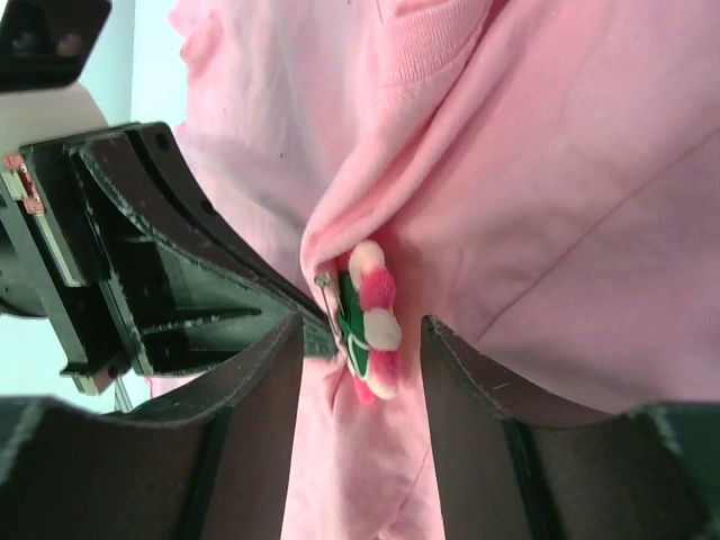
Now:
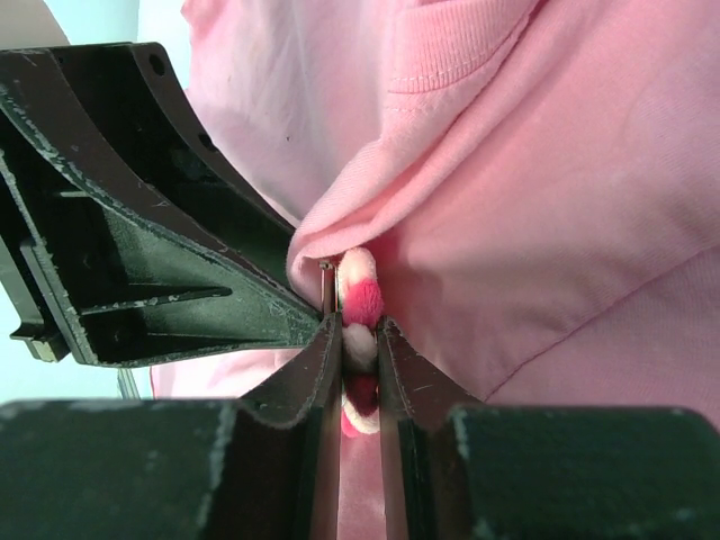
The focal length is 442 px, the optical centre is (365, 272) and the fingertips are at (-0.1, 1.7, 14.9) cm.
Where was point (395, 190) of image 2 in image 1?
[392, 180]
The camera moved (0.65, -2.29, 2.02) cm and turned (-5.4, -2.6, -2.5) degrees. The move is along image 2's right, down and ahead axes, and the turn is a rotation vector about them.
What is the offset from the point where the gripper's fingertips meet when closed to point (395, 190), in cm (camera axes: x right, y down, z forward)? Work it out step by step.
In image 1: (392, 180)
Lens distortion: small
Corrected for the turn = (392, 180) rotated by (5.4, 2.6, 2.5) degrees = (418, 137)
Parallax in y = 137 - 190 = -53 px
Pixels from centre = 137 - 272 = -135 px
Depth = (focal length * move down - pixels from centre * move ahead) / parallax = (442 * (-2.29) - (-135) * 2.02) / (-53) = (-1012.18 - (-272.7)) / (-53) = -739.48 / (-53) = 14.0 cm
Right of the camera = (x - centre x) * depth / focal length = (395 - 365) * 14.0 / 442 = 1.0 cm
Down from the camera = (y - centre y) * depth / focal length = (190 - 272) * 14.0 / 442 = -2.6 cm
From the fingertips = (right, down, depth) - fingertips = (1.0, -2.6, 14.0) - (-0.1, 1.7, 14.9) = (1.1, -4.3, -0.9) cm
Between the fingers? no
